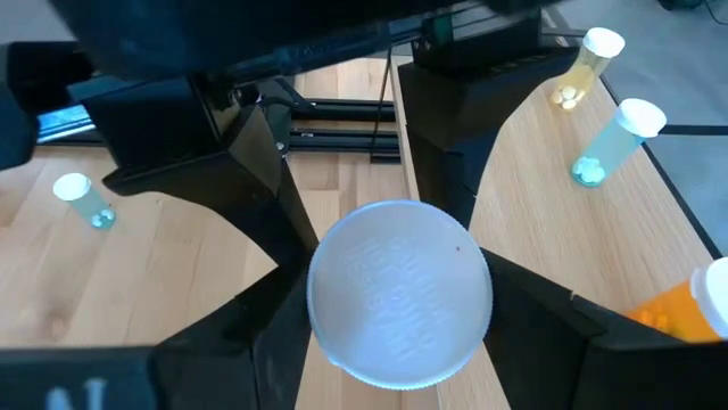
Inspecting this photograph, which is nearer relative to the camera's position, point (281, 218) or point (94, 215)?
point (281, 218)

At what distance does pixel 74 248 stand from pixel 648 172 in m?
0.514

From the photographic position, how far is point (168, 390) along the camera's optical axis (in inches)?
1.42

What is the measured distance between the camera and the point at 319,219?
15.78 inches

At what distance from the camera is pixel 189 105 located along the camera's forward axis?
3.14 inches

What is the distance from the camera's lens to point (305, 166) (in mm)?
442

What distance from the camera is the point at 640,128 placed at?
0.734 ft

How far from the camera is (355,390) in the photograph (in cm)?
30.6

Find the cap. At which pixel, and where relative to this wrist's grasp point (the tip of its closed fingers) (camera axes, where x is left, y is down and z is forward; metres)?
[330, 256], offset (0.018, -0.005, -0.020)

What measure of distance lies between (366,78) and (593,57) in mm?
318

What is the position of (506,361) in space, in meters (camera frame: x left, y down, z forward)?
(-0.034, 0.038, 0.086)

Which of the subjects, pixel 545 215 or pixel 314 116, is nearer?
pixel 545 215

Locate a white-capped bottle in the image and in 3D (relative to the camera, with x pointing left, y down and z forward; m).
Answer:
(400, 289), at (-0.009, 0.022, 0.089)

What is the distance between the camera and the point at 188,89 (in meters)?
0.078

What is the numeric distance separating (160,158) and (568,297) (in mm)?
94

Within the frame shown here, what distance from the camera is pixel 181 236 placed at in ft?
1.239

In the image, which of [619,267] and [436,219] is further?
[619,267]

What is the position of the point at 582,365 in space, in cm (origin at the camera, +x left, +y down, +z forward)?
(-3.7, 2.7, 6.1)

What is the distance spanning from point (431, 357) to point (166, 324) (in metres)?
0.313
